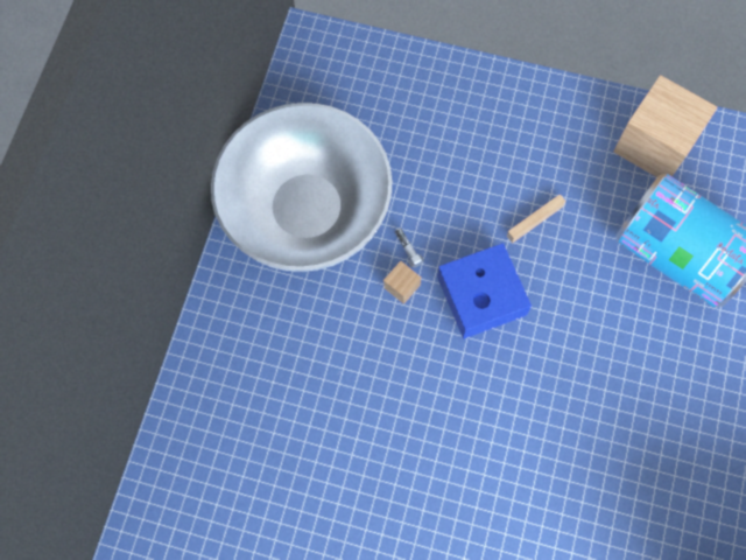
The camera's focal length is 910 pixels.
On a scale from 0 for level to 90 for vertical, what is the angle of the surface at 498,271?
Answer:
roughly 0°
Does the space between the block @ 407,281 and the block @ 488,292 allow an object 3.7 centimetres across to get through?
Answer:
nope
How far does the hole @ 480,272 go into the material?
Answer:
roughly 1.2 centimetres
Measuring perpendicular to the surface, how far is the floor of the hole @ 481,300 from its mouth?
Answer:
roughly 0.9 centimetres
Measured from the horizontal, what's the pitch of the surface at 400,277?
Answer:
roughly 0°
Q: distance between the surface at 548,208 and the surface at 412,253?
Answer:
roughly 13.4 centimetres
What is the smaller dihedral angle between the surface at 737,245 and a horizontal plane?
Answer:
roughly 3°
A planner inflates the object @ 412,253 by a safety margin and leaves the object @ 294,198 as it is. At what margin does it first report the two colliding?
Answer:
roughly 2.5 centimetres
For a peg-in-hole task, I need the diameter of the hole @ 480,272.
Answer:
roughly 0.9 centimetres
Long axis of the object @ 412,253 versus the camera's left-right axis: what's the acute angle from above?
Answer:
roughly 62°
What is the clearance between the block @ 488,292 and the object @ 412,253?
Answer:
roughly 1.8 centimetres
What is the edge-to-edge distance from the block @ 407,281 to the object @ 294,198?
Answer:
roughly 3.5 centimetres
